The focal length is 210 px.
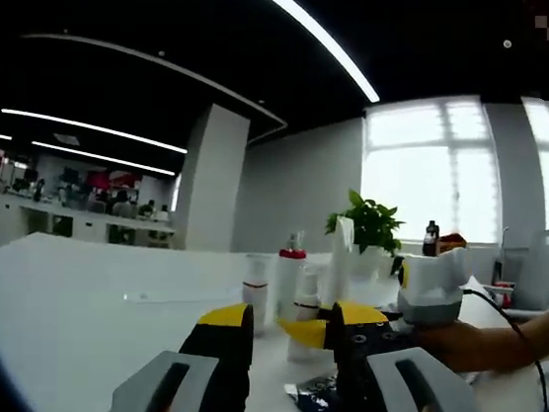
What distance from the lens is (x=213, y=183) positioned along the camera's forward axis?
9.086 feet

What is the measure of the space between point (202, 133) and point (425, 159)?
2863mm

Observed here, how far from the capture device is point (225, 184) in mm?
2892

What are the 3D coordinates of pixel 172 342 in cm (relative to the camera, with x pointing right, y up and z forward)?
(-13.2, -17.0, 19.9)

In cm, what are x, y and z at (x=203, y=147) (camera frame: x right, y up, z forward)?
(-97.3, 79.4, 267.5)

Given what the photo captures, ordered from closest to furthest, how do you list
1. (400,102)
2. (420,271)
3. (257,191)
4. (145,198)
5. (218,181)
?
(420,271)
(400,102)
(218,181)
(257,191)
(145,198)

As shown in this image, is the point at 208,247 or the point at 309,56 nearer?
the point at 309,56

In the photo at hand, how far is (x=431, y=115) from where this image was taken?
177.3 centimetres

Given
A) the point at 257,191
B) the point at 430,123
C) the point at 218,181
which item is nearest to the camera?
the point at 430,123

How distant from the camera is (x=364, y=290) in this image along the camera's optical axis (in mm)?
557

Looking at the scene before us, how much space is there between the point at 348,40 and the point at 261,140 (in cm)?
257.9

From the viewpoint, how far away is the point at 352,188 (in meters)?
2.40

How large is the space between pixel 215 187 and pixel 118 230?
1948mm

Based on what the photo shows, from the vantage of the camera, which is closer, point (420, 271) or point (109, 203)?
point (420, 271)

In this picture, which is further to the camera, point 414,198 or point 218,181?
point 218,181

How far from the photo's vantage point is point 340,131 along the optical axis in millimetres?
2664

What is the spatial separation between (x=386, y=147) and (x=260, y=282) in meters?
2.46

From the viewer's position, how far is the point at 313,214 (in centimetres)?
273.3

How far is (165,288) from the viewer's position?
0.39 m

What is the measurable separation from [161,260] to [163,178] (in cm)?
465.2

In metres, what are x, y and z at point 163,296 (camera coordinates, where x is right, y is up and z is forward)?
(-0.218, -0.174, 0.337)

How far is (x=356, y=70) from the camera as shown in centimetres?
165.5

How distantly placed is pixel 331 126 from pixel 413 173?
1.37 metres
